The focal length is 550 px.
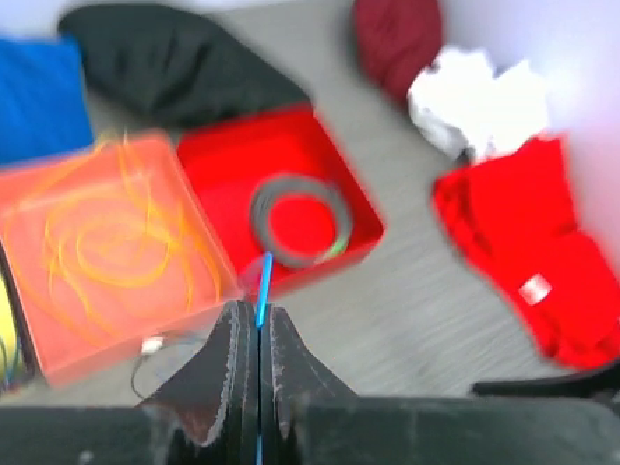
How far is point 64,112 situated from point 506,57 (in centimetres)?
60.5

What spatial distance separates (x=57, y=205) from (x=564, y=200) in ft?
2.084

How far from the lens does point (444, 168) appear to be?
752mm

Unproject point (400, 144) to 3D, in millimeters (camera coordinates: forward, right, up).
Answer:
(747, 119, 117)

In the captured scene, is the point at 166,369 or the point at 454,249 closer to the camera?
the point at 166,369

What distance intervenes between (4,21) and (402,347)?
23.11 inches

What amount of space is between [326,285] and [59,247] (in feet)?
0.930

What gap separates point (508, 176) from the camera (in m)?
0.704

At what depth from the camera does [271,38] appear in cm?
76.7

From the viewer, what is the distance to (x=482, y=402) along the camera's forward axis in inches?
1.41

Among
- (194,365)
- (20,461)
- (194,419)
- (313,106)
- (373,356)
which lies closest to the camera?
(20,461)

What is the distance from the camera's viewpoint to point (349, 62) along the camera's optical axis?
79.2 centimetres

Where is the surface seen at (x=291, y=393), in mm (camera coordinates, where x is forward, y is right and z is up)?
(83, -3, -24)

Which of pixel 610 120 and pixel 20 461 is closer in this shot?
pixel 20 461

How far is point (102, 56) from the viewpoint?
0.600 metres

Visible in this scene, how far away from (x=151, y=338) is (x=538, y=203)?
51.8 cm

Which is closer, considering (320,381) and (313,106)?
(320,381)

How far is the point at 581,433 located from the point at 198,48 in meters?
0.647

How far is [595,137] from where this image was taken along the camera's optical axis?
2.409 ft

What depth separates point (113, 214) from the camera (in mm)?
569

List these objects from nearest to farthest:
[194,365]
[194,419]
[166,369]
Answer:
1. [194,419]
2. [194,365]
3. [166,369]

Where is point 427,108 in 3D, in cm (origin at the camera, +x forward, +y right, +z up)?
(71.7, 15.0, 15.8)

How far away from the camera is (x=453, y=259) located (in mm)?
685
